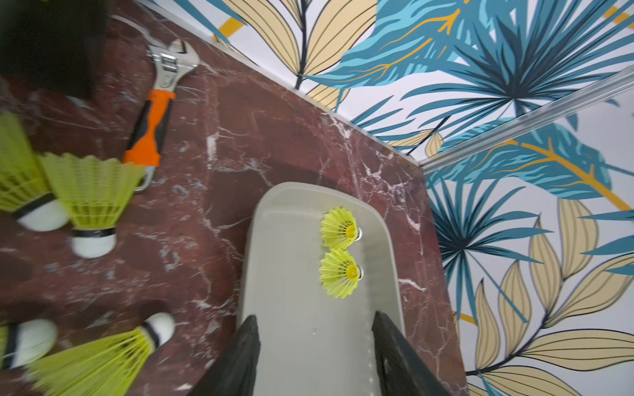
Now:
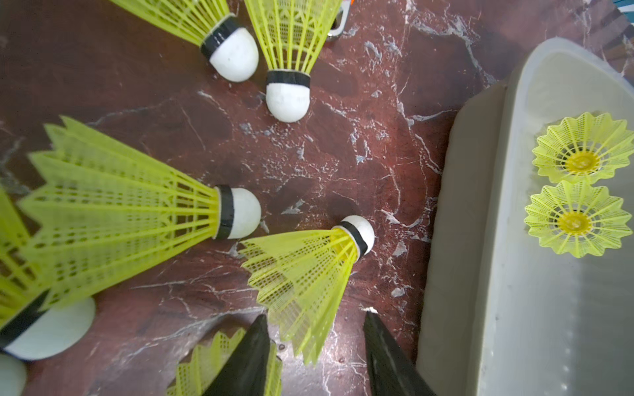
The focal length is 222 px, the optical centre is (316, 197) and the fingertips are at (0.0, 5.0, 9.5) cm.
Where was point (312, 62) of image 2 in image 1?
[115, 219]
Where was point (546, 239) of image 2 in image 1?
[334, 288]
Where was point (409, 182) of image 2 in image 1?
[218, 273]
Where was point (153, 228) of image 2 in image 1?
out of view
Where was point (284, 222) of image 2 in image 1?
[90, 334]
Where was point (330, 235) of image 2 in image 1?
[116, 340]
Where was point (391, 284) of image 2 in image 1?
[204, 359]
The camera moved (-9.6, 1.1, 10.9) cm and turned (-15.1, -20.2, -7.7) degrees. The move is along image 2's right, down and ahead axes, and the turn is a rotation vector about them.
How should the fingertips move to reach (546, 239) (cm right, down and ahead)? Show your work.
In image 1: (334, 288)
Lens distortion: small
Without the rotation = (334, 288) rotated by (15.1, 20.2, 7.7) degrees = (405, 236)
Parallax in x = 405 − 546 = -141 px
Pixels from centre = 405 − 316 = 89 px
Depth = (focal length × move right − pixels from centre × move ahead) ÷ parallax = (222 × (-9.6) − 89 × 10.9) ÷ (-141) = (-2131.2 − 970.1) ÷ (-141) = -3101.3 ÷ (-141) = 22.0 cm
Right of the camera ≈ 22.8 cm
Down from the camera ≈ 3.9 cm
From the fingertips = (right, down, depth) − fingertips = (22.8, 3.9, 22.0) − (0.0, 5.0, 9.5) = (22.8, -1.1, 12.5) cm
Between the fingers? no
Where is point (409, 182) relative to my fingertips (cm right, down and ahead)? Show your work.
In image 1: (218, 273)
Lens distortion: small
Without the rotation = (218, 273) rotated by (15.1, 20.2, 7.7) degrees = (300, 201)
Parallax in x = 300 − 409 = -109 px
Pixels from centre = 300 − 316 = -16 px
Depth = (focal length × move right − pixels from centre × move ahead) ÷ parallax = (222 × (-9.6) − (-16) × 10.9) ÷ (-109) = (-2131.2 − (-174.4)) ÷ (-109) = -1956.8 ÷ (-109) = 18.0 cm
Right of the camera = (x − centre x) × depth ÷ focal length = (409 − 316) × 18.0 ÷ 222 = 7.5 cm
Down from the camera = (y − centre y) × depth ÷ focal length = (182 − 197) × 18.0 ÷ 222 = -1.2 cm
From the fingertips = (right, down, depth) − fingertips = (7.5, -1.2, 18.0) − (0.0, 5.0, 9.5) = (7.5, -6.2, 8.5) cm
Between the fingers? no
